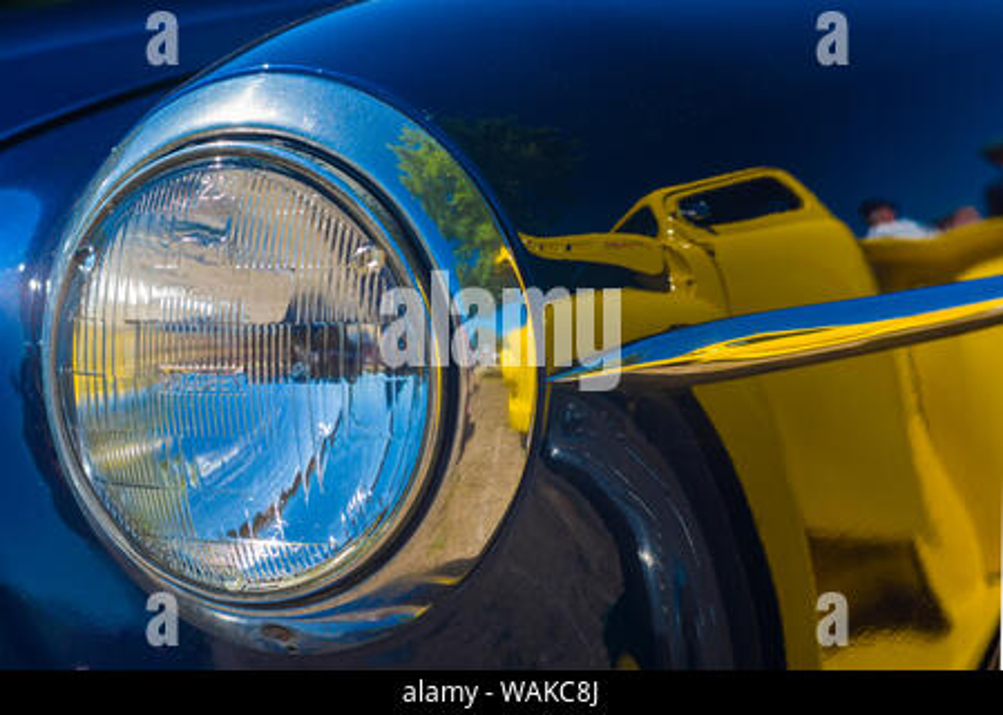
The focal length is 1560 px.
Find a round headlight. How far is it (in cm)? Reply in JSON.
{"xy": [287, 360], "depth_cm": 61.1}
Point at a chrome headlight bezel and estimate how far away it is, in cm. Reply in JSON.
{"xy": [383, 202], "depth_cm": 61.2}
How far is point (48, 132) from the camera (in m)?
0.782
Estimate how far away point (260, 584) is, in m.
0.636
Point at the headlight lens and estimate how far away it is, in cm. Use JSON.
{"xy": [240, 376], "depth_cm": 61.7}
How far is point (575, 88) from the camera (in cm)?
63.8
